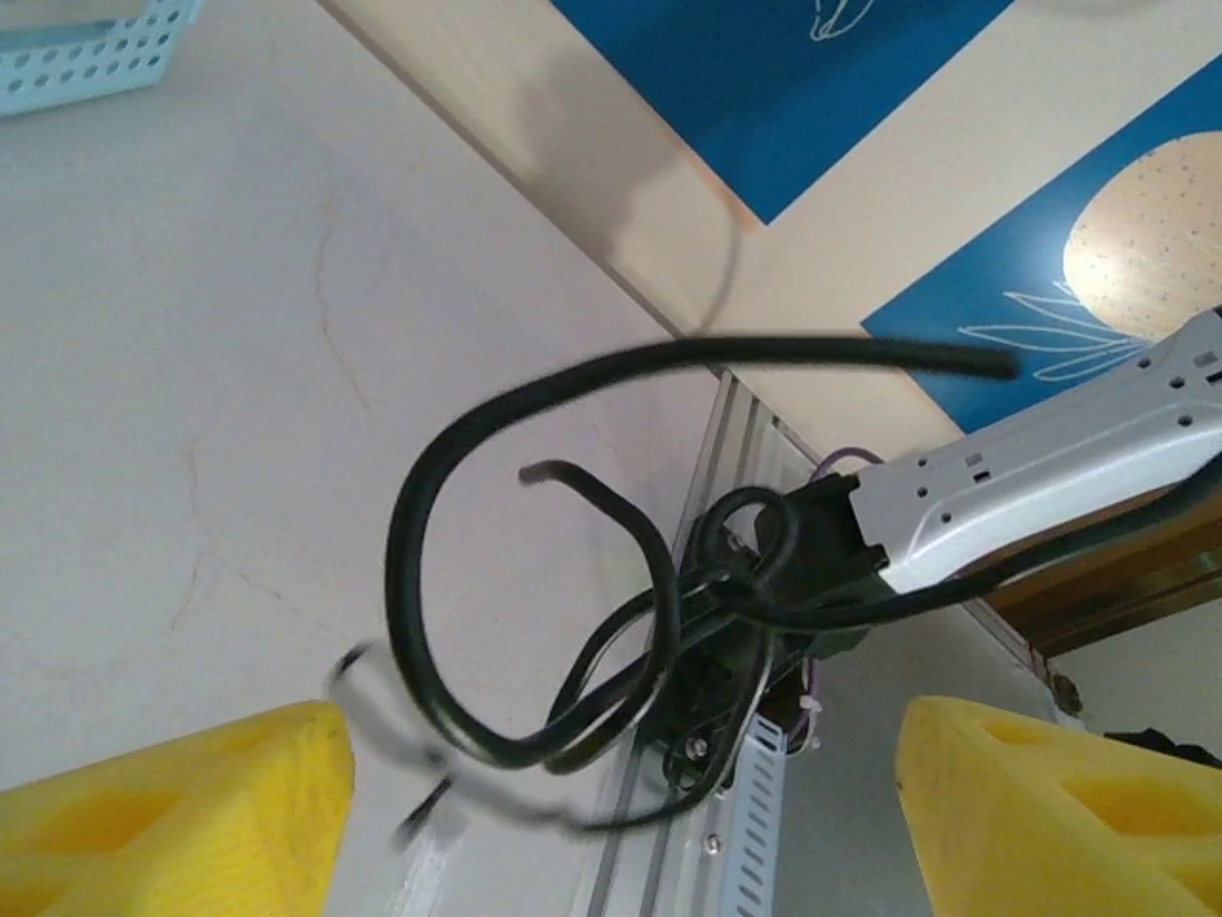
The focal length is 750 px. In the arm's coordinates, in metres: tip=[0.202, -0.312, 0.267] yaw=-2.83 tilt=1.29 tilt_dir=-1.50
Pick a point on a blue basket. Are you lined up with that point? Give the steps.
Blue basket: at (65, 65)
Going straight down, the gripper lands: below the image
Error right in the image: about -0.187 m
Error up in the image: about 0.351 m
Image right, in the arm's axes = (cos(yaw), sin(yaw)) = (cos(-2.83), sin(-2.83)) = (-0.952, -0.307)
Image up, in the arm's axes = (-sin(yaw), cos(yaw)) = (0.307, -0.952)
Move = error right * image right + error up * image up = -0.187 * (-0.952, -0.307) + 0.351 * (0.307, -0.952) = (0.286, -0.277) m
Target = tip + move = (0.202, -0.312) + (0.286, -0.277) = (0.488, -0.589) m
Distance to move = sqrt(0.286^2 + (-0.277)^2) = 0.398 m
Lined up (within 0.02 m)? 0.398 >= 0.02, so no
